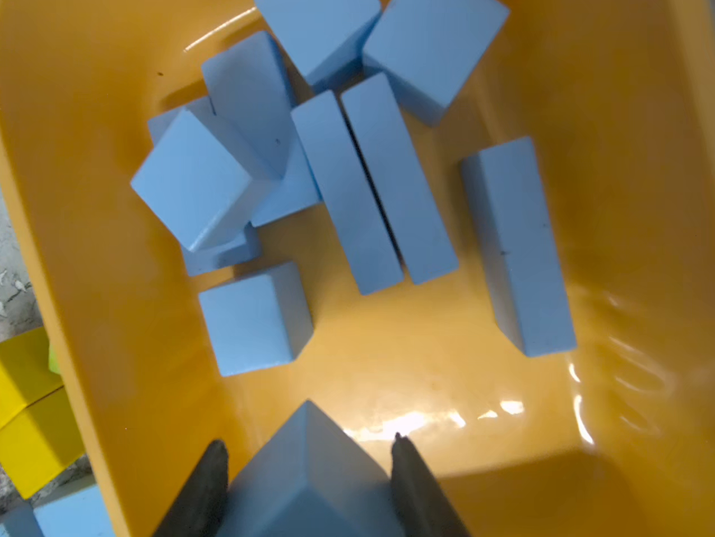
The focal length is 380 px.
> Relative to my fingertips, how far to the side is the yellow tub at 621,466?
Right by 110 mm
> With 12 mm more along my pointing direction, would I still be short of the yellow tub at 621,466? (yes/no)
Yes
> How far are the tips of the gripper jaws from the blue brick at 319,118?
93 mm
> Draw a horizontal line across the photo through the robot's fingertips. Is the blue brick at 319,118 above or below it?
Above
